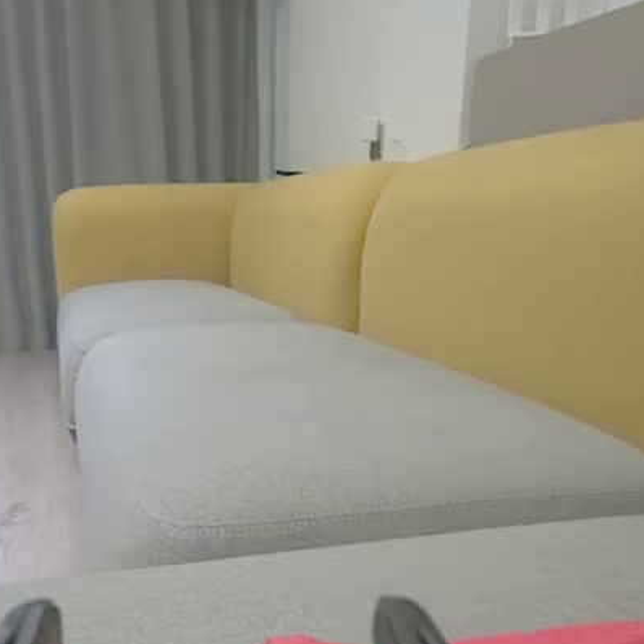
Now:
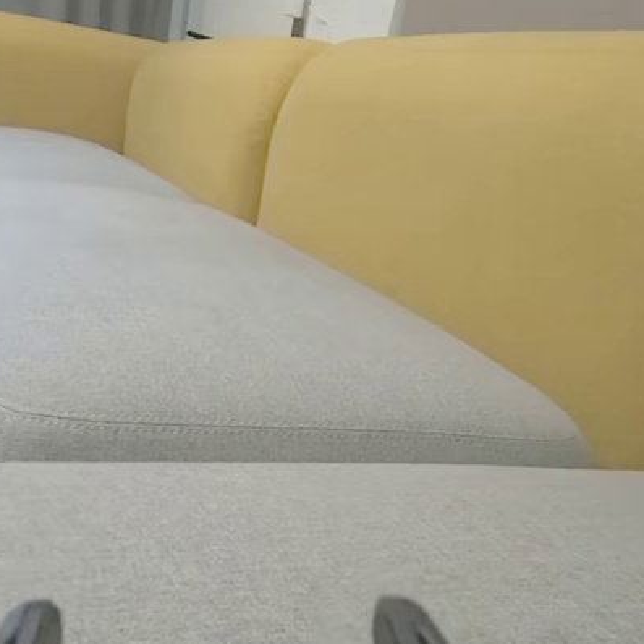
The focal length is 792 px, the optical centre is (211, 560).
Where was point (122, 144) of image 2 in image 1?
[229, 279]
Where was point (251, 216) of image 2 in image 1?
[353, 325]
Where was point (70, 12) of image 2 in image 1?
[171, 171]
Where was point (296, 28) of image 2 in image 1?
[374, 150]
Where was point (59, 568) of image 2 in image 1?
[232, 628]
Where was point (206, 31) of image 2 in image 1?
[292, 167]
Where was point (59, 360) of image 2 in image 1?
[204, 480]
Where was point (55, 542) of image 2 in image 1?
[227, 612]
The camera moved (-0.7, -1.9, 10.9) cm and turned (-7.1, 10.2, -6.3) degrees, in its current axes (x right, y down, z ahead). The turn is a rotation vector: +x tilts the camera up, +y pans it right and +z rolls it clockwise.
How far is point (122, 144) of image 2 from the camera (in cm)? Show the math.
In image 1: (229, 279)
Lens distortion: small
Corrected for the turn = (229, 279) rotated by (7.1, -10.2, 6.3) degrees = (123, 156)
Disparity in y = 156 - 144 = 12 px
Pixels from centre = 156 - 560 = -404 px
Depth = (focal length * move down - pixels from centre * move ahead) / disparity = (792 * (-1.9) - (-404) * 10.9) / 12 = (-1504.8 - (-4403.6)) / 12 = 2898.8 / 12 = 241.6 cm
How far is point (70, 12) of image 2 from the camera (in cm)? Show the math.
In image 1: (171, 171)
Lens distortion: too large to triangulate
Depth by eye ≈ 297.4 cm
